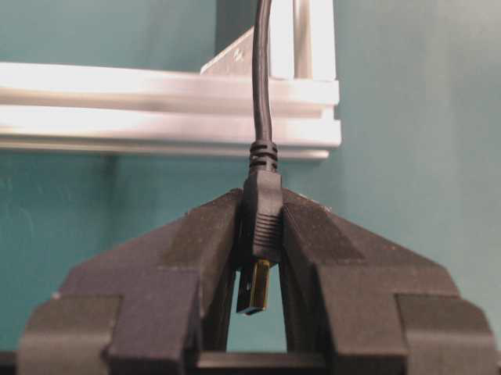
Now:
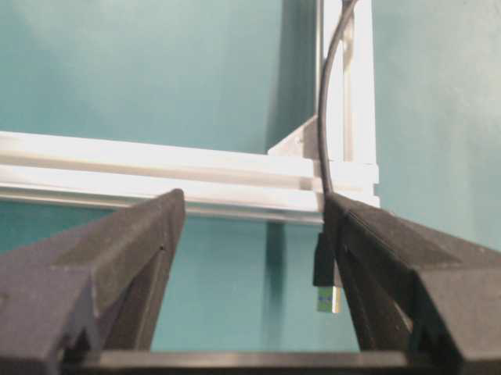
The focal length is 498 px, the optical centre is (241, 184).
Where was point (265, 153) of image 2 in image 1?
[198, 73]
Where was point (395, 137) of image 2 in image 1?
[361, 48]
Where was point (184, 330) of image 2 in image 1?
hidden
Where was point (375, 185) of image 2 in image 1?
[335, 107]
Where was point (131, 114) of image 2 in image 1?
[28, 31]
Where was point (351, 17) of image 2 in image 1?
out of view
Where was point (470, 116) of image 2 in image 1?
[450, 19]
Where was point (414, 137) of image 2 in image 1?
[383, 46]
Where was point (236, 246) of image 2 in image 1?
[168, 191]
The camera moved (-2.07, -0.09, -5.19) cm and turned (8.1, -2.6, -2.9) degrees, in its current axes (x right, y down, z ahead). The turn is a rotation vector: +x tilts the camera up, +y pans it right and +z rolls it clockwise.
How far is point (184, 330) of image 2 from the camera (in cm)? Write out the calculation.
In image 1: hidden, so can't triangulate
Depth ~ 26.1 cm
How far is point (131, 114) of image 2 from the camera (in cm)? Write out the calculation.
In image 1: (28, 31)
Lens distortion: small
With the camera's turn undone = (28, 31) rotated by (-8.1, 2.6, 2.9) degrees = (67, 98)
Parallax in x = 67 - 131 = -64 px
Pixels from centre = 67 - 241 = -174 px
Depth = (focal length * move right - pixels from centre * move ahead) / parallax = (498 * (-2.07) - (-174) * (-5.19)) / (-64) = (-1030.86 - 903.06) / (-64) = -1933.92 / (-64) = 30.2 cm
